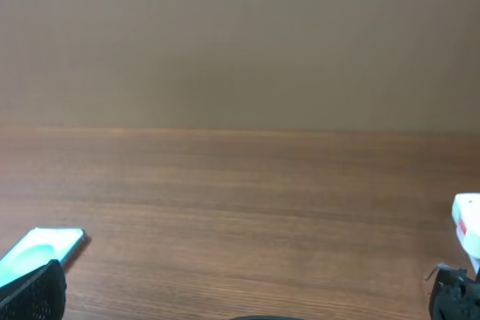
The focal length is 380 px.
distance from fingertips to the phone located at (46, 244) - 37.4 centimeters
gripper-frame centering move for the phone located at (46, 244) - 21.4 centimeters left, 18.7 centimeters down
